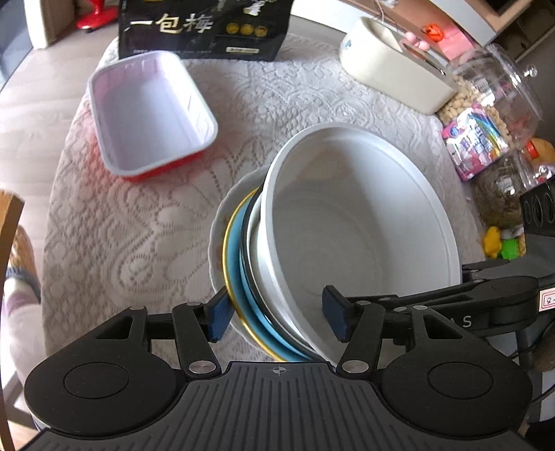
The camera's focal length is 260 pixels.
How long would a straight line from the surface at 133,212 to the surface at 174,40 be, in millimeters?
234 mm.
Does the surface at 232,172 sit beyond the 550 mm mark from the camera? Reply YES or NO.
NO.
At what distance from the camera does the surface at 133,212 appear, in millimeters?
212 mm.
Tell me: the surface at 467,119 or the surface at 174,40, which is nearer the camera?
The surface at 174,40.
